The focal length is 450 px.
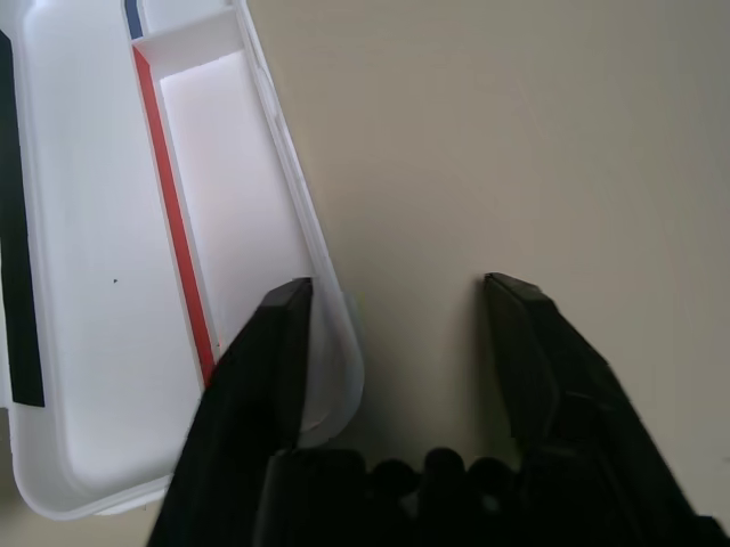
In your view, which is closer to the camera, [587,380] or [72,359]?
[587,380]

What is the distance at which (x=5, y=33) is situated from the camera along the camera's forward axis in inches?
6.14

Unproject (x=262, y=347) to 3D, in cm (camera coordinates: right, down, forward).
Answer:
(-2.0, 1.3, 8.5)

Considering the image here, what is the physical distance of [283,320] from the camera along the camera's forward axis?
0.09 metres

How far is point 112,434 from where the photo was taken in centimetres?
11.7

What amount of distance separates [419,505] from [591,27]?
15.6cm

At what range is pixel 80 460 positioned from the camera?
11.3 cm

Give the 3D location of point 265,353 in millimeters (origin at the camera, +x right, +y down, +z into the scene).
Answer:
(-19, 14, 84)

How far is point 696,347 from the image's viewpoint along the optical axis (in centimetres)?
11.1

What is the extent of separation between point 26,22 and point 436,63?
0.15 meters

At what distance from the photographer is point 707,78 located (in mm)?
137

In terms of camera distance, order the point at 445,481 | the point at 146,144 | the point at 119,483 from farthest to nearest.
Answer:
the point at 146,144 > the point at 119,483 > the point at 445,481

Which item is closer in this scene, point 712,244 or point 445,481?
point 445,481

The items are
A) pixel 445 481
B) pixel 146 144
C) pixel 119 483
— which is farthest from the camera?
pixel 146 144

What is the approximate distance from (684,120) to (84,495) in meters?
0.20

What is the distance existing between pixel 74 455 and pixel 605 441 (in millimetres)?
121

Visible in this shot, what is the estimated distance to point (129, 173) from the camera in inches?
5.59

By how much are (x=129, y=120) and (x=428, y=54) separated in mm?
101

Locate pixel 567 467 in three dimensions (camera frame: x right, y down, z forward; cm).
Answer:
(2.8, 2.6, 6.2)

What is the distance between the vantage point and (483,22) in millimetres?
150

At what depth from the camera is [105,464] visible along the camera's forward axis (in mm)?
114

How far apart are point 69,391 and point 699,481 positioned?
158mm

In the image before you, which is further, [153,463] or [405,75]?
[405,75]
